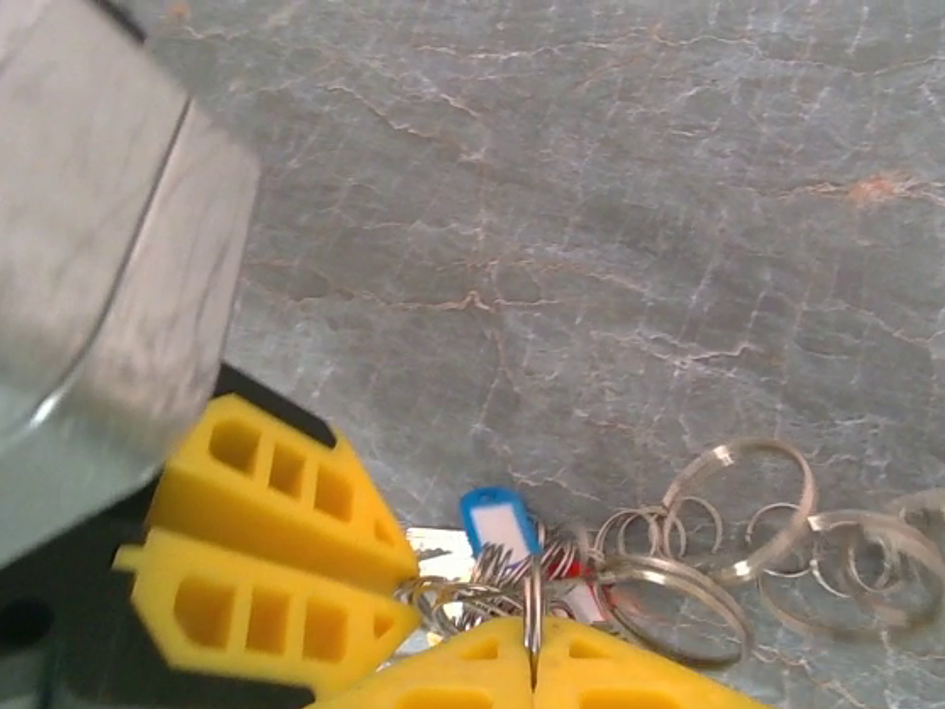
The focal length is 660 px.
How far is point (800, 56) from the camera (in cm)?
25.3
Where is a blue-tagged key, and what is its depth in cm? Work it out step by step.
Position in the image: (495, 516)
Endpoints: (467, 536), (528, 514)
Size in the image = √((528 - 467)² + (536 - 514)²) = 65 px
True size ≈ 2.1 cm
Distance from the camera = focal length · true size / size in the image = 660 · 2.1 / 65 = 21.3 cm
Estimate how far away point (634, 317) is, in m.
0.243
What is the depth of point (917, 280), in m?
0.219
